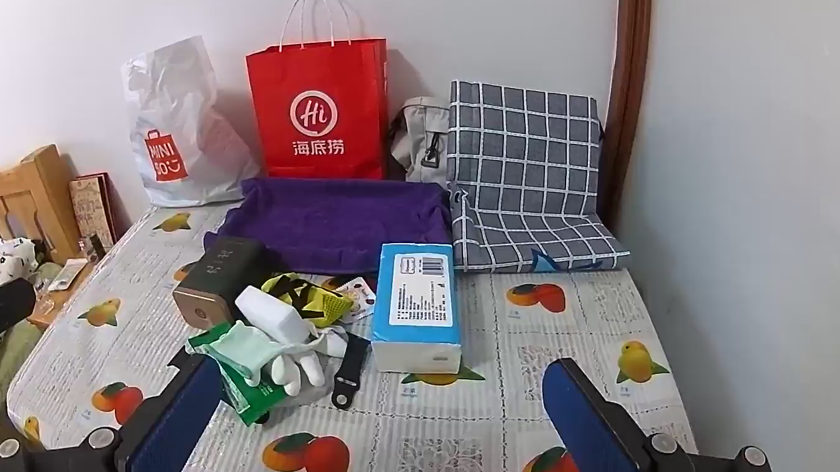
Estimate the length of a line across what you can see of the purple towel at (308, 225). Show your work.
Physical span ≈ 35.8 cm
Edges: (222, 224), (451, 229)
Span in pixels = √((451 − 222)² + (229 − 224)²) = 229 px
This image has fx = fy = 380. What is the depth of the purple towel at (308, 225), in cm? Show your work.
Distance = focal length × physical span ÷ span in pixels = 380 × 35.8 ÷ 229 = 59.4 cm
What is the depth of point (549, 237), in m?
0.542
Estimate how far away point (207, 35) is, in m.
0.655
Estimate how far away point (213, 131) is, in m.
0.616
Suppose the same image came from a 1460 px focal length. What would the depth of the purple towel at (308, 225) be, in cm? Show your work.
Distance = focal length × physical span ÷ span in pixels = 1460 × 35.8 ÷ 229 = 228.2 cm
